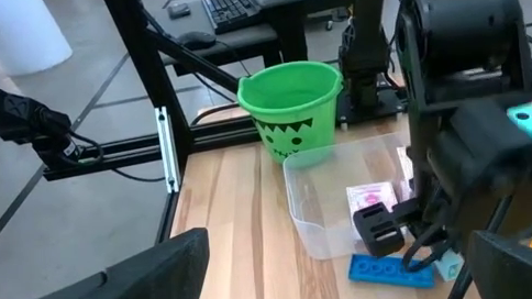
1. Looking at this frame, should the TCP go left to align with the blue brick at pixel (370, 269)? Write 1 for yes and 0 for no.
0
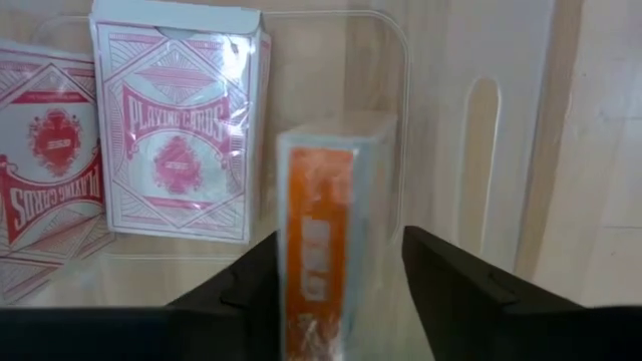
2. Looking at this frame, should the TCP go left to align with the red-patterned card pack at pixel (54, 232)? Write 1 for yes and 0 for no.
1
